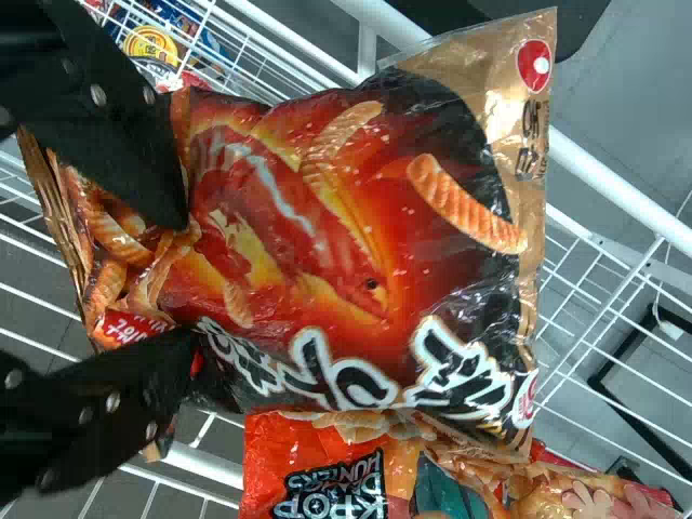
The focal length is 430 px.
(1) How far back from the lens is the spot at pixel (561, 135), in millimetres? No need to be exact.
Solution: 205
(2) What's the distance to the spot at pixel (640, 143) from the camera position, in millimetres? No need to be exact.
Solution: 1083
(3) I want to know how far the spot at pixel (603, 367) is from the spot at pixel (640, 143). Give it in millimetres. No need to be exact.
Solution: 678
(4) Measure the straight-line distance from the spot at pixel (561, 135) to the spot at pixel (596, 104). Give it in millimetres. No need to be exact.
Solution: 1025
